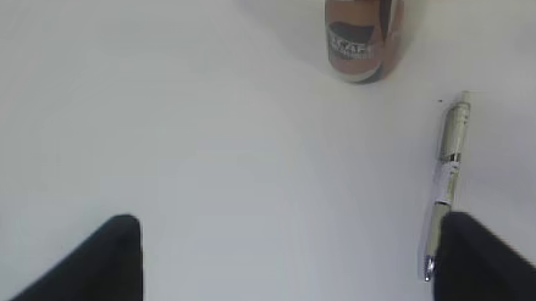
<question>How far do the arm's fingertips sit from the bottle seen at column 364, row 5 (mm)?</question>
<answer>296 millimetres</answer>
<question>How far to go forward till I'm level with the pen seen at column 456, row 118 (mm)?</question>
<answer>319 millimetres</answer>
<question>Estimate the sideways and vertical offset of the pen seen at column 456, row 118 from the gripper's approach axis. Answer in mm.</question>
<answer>131 millimetres right; 105 millimetres down</answer>
